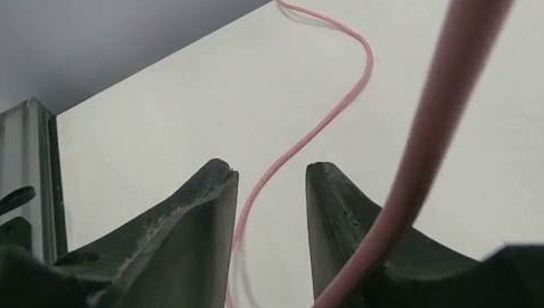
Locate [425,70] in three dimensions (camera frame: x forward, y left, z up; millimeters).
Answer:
(390, -126, 68)

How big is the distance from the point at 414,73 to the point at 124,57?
345 millimetres

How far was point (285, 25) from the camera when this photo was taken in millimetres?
498

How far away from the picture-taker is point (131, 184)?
0.417m

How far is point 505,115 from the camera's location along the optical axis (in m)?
0.336

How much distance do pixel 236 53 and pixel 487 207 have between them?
0.293 m

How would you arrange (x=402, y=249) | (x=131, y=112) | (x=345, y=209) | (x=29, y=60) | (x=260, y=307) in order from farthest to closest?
(x=29, y=60), (x=131, y=112), (x=260, y=307), (x=345, y=209), (x=402, y=249)

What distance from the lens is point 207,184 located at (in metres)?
0.123

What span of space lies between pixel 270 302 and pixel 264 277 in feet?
0.060

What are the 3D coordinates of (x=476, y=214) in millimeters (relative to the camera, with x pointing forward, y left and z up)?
(298, -126, -37)

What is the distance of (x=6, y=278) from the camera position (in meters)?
0.034

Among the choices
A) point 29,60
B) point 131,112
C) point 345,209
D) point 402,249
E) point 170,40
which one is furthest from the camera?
point 170,40

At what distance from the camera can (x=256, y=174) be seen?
37.8 cm

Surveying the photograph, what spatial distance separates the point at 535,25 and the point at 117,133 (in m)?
0.386

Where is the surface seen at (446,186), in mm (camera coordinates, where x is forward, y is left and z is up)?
(317, -114, -21)

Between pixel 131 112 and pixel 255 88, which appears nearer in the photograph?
pixel 255 88

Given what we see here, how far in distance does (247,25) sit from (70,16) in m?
0.192

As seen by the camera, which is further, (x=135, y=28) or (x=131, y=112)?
(x=135, y=28)

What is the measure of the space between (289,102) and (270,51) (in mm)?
82

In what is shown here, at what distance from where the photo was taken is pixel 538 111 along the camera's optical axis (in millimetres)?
329

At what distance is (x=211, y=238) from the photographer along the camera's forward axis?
10.6 centimetres

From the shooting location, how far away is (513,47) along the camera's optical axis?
37.4 centimetres

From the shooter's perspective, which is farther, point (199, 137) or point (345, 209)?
point (199, 137)
